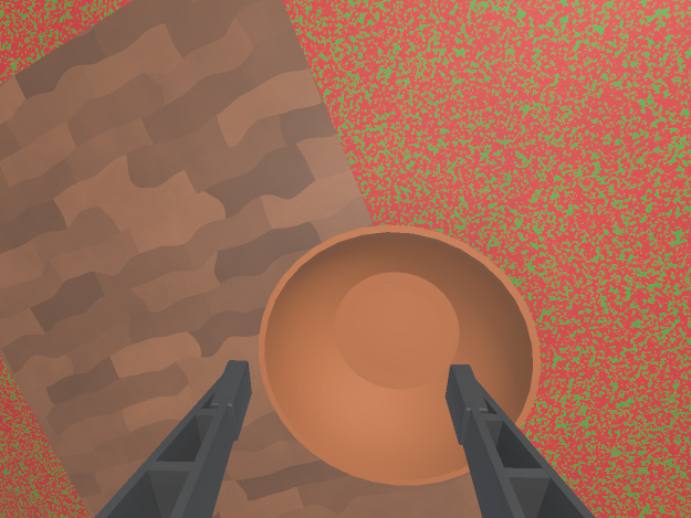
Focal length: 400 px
real distance pixel (610,59) to the bowl at pixel (393,350) (centimetres): 17
pixel (13,359) depth from viewpoint (centimetres): 27
Euclidean distance pixel (60,515) to pixel (114,222) (centimetres): 23
excess range of pixel (114,222) relative to pixel (679,275) (centimetres): 4
range delta pixel (60,515) minus pixel (264,103) (centimetres): 8
the bowl at pixel (393,350) depth (from camera) (centimetres): 22
distance between pixel (679,275) and pixel (13,359) (centimetres): 39
pixel (58,133) distance to camera (centimetres): 23
